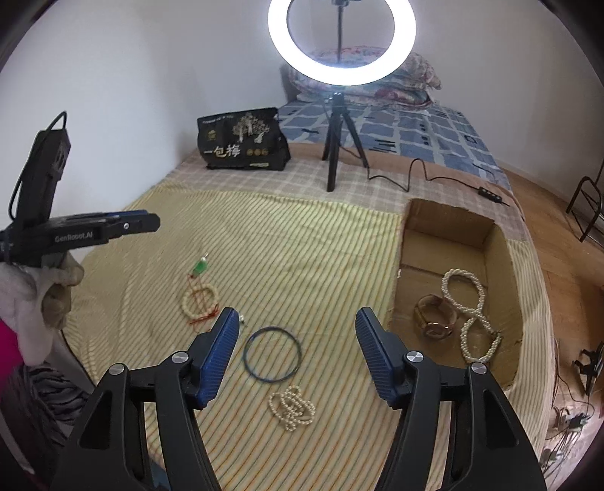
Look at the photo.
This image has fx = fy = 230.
The actual distance between the surface at 249,53 and the black tripod at 336,151 is close to 739 millimeters.
When the black snack bag at 244,140 and the black tripod at 336,151 are compared by distance to the camera, the closer is the black tripod.
Measured from the camera, the surface at 327,174 is 498 millimeters away.
In camera coordinates, the green pendant at 200,267 has a depth of 350 millimeters.
The depth of the surface at 478,348 is 207 millimeters.
Along the camera's viewing axis, the surface at 340,384 is 223 millimeters out.
